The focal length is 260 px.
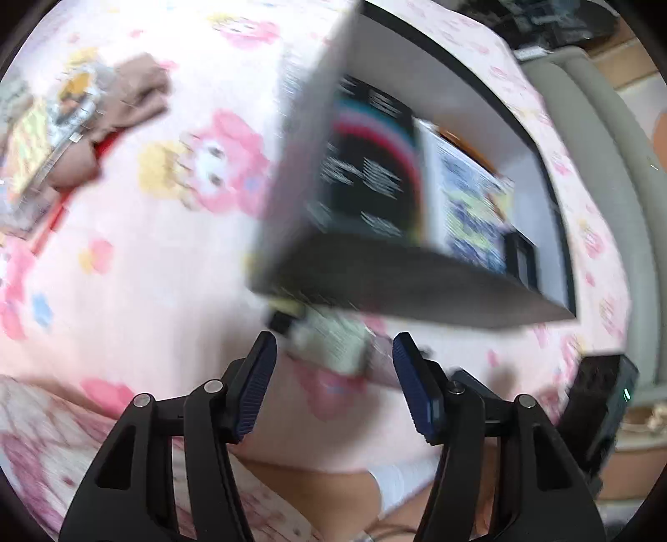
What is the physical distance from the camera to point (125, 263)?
120 mm

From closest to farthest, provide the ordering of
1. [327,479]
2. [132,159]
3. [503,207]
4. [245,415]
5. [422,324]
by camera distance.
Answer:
[245,415]
[132,159]
[327,479]
[422,324]
[503,207]

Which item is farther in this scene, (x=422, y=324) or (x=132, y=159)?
(x=422, y=324)

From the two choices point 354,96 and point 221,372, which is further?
point 354,96

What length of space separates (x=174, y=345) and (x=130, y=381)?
1.64 inches

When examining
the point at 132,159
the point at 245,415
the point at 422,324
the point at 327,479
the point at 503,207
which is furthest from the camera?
the point at 503,207

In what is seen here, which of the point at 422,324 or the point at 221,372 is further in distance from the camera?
the point at 422,324

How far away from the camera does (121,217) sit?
0.398 ft

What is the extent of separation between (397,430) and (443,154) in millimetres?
267

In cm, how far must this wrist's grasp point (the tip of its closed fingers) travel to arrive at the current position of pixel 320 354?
4.7

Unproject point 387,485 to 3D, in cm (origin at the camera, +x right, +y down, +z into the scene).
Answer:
(5.1, 19.5, 17.0)

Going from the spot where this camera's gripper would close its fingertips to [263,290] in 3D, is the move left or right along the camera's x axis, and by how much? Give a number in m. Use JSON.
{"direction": "left", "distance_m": 0.042}

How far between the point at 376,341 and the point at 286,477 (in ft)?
0.419

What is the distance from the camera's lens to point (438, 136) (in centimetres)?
22.8

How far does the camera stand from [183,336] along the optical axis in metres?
0.133

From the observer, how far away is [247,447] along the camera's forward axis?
0.456 feet

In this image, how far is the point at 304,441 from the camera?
0.157 metres

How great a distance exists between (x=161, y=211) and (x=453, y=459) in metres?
0.187

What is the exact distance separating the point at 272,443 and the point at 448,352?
0.177m

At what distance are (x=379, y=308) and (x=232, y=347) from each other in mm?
100

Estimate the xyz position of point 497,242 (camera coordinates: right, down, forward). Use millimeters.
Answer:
(180, -34, 237)

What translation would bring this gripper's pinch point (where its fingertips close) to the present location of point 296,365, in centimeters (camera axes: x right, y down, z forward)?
(-2.5, 2.8, 3.6)

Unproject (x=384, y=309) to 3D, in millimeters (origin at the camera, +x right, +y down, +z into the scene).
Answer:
(36, 25, 174)

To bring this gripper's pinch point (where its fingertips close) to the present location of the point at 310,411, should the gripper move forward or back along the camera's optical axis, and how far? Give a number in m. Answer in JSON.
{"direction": "forward", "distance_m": 0.033}

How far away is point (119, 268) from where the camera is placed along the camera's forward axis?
11.8 cm

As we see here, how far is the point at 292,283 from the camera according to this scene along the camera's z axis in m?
0.134

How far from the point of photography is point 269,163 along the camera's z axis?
0.570ft
